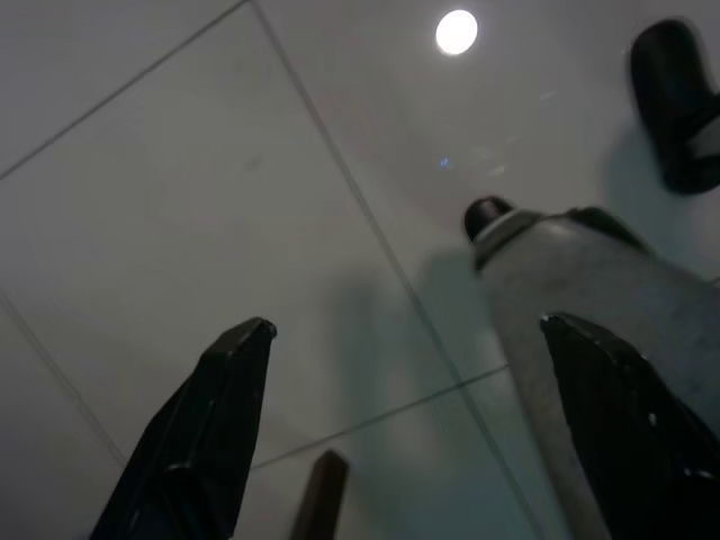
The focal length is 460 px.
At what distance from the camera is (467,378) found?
62.0 centimetres

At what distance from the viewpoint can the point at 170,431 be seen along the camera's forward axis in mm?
73

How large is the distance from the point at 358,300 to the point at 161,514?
53.3 centimetres

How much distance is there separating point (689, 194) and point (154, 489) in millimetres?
618

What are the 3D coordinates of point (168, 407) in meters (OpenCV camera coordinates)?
(-0.034, 0.024, 0.078)

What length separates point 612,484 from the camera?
0.270 ft

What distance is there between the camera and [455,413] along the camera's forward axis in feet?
2.098

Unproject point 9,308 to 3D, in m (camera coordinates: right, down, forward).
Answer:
(-0.581, 0.066, 0.748)

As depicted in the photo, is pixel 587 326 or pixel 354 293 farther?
pixel 354 293

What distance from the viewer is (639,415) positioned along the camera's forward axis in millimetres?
75

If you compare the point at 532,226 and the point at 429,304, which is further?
the point at 429,304

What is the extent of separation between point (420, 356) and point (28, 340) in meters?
0.648

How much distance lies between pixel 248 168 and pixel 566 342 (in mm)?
534

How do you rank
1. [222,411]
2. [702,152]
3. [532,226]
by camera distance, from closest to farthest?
[222,411]
[532,226]
[702,152]

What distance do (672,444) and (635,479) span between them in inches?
0.42

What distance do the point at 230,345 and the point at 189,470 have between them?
2.8 cm

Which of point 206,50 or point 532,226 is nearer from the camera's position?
point 532,226

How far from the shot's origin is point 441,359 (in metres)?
0.612

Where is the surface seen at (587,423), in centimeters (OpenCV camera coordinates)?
(4.5, 3.1, 9.2)

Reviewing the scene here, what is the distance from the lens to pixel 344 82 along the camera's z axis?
1.791 ft

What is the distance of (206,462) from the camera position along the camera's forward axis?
71mm

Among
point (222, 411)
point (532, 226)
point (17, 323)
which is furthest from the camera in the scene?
point (17, 323)

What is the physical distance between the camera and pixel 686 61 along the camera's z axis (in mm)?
463
